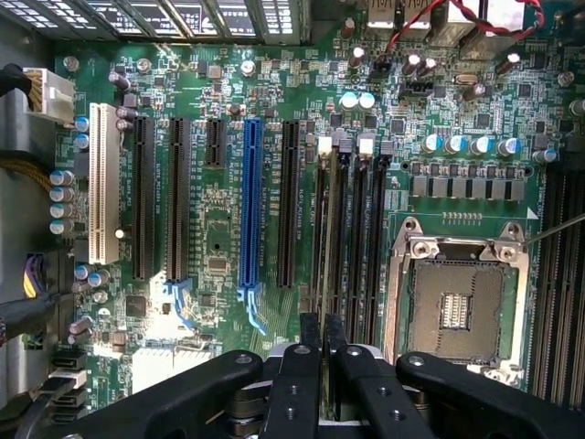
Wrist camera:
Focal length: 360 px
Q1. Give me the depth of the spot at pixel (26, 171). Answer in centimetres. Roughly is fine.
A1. 19 centimetres

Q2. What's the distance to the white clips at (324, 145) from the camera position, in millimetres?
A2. 182 millimetres

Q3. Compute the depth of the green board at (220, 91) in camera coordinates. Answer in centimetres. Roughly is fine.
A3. 20 centimetres

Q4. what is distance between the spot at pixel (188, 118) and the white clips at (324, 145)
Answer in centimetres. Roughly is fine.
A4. 8 centimetres

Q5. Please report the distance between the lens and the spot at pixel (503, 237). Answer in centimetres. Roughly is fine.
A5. 20 centimetres

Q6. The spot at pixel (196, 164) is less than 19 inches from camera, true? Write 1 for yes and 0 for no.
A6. 1

